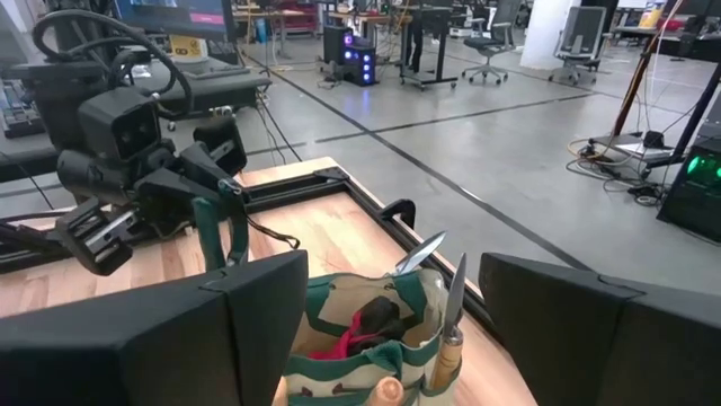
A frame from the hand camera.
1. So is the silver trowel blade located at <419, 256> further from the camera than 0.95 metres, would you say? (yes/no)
no
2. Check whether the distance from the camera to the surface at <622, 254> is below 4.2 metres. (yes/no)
yes
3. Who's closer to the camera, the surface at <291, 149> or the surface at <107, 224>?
the surface at <107, 224>
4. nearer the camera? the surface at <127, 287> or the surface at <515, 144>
the surface at <127, 287>
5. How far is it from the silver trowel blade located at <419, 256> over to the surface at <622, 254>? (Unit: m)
2.10 metres
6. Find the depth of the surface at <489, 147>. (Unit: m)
3.18 metres
